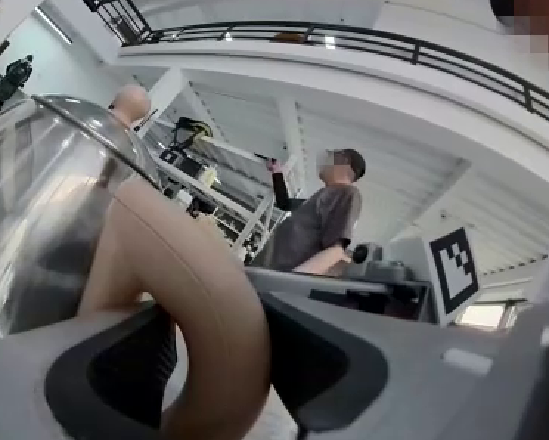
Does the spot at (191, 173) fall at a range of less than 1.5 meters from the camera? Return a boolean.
False
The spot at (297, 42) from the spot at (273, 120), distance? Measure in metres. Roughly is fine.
1.2 meters
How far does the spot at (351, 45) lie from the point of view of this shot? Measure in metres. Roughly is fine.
2.2 meters
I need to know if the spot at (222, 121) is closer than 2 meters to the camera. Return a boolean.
False
